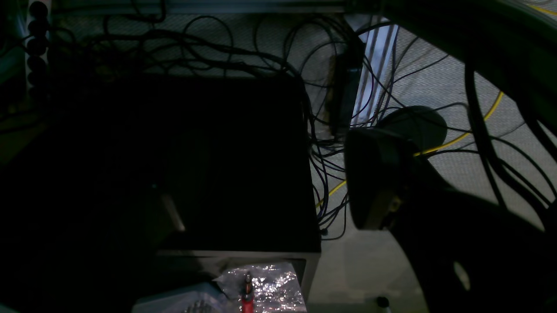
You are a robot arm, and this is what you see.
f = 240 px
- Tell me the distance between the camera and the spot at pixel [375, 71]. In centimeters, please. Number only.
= 56.0
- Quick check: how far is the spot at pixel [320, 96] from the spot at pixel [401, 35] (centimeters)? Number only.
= 22.0
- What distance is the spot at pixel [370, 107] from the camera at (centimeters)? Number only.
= 61.0
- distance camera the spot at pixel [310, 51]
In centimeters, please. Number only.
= 54.3
